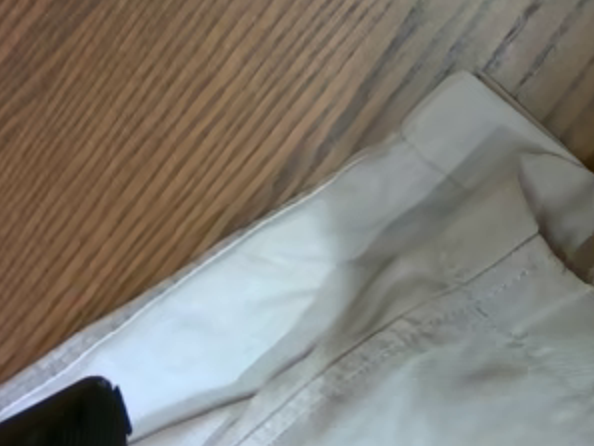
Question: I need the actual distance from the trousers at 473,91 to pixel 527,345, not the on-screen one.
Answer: ~8 centimetres

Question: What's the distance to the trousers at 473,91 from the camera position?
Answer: 18 centimetres, roughly.

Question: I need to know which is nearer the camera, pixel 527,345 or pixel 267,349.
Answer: Pixel 527,345.

